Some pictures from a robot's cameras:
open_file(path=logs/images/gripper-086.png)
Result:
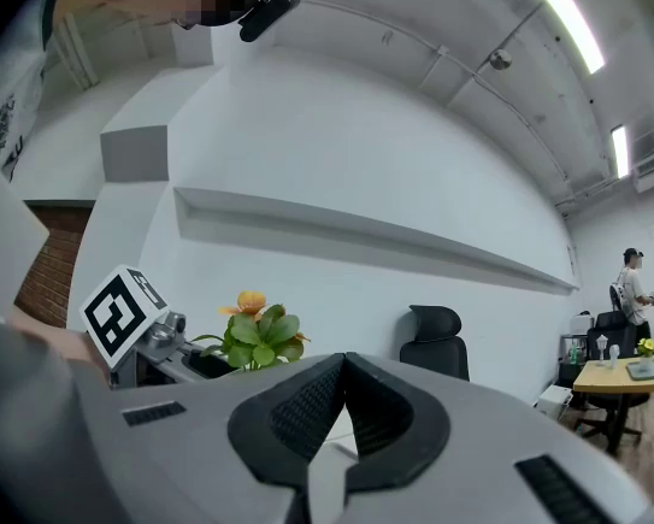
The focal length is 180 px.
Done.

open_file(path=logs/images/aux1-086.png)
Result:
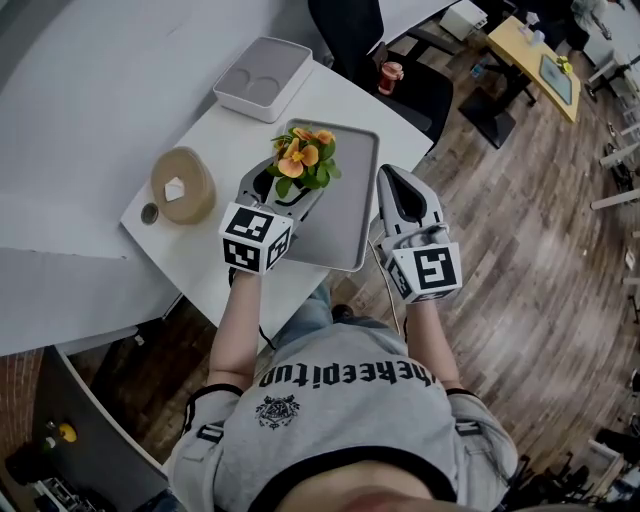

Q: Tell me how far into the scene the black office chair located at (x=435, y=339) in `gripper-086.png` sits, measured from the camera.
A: 71.3 centimetres from the camera.
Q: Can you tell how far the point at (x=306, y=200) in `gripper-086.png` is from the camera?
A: Maybe 66.7 centimetres.
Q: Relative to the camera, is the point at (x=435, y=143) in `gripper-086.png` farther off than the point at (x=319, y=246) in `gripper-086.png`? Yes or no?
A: yes
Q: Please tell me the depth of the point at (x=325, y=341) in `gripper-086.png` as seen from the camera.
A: It's 71.1 centimetres away.
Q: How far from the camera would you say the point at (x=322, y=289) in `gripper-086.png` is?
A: The depth is 75.6 centimetres.
